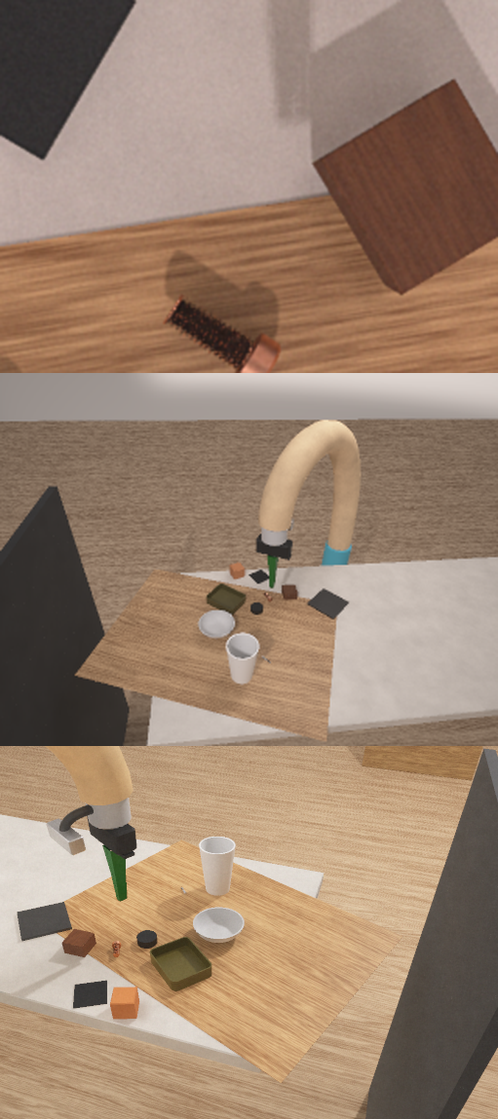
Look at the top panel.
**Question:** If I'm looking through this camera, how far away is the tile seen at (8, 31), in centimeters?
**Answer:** Relative to the camera, the tile seen at (8, 31) sits at a depth of 22.4 cm.

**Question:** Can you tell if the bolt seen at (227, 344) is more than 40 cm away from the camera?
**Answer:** no

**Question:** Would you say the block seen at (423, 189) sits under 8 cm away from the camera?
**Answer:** no

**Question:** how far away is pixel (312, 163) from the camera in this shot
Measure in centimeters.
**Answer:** Along the camera's viewing axis, pixel (312, 163) is 22.6 cm out.

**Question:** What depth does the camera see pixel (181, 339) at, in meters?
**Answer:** The distance from the camera to pixel (181, 339) is 0.225 m.

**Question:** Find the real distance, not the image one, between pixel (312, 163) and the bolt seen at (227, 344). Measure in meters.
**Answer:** The bolt seen at (227, 344) lies at a distance from pixel (312, 163) of about 0.056 m.

